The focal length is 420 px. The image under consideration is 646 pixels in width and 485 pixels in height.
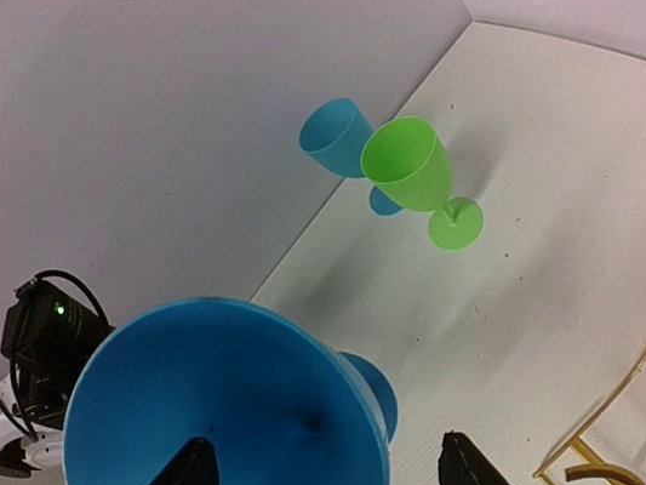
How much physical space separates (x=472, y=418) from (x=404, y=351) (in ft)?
0.39

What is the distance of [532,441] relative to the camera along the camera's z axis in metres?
0.35

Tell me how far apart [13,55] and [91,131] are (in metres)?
0.14

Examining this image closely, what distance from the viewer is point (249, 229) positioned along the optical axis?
628 mm

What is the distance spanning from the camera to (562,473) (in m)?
0.31

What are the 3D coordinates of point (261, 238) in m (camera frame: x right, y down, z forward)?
(-0.097, -0.007, 0.647)

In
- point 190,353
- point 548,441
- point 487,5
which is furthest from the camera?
point 487,5

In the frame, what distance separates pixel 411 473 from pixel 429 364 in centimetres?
12.9

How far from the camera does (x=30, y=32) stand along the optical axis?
0.34 meters

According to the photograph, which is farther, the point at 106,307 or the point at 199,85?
the point at 106,307

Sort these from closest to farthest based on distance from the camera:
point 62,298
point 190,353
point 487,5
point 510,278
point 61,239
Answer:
point 190,353 < point 62,298 < point 510,278 < point 61,239 < point 487,5

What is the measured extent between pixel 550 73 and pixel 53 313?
652 mm

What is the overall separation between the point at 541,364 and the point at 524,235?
0.500 ft

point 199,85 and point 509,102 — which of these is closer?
point 199,85

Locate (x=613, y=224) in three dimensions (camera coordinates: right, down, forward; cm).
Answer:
(32.2, -2.1, 38.4)

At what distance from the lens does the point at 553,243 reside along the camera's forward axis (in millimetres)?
424

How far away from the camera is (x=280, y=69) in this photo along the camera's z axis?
535 millimetres

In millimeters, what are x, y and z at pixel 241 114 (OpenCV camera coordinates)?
(-109, -172, 536)

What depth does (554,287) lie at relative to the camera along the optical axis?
404mm

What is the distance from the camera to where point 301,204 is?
66.1 cm

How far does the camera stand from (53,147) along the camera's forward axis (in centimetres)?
41.8

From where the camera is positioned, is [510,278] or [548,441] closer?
[548,441]

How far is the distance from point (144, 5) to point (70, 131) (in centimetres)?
17.1
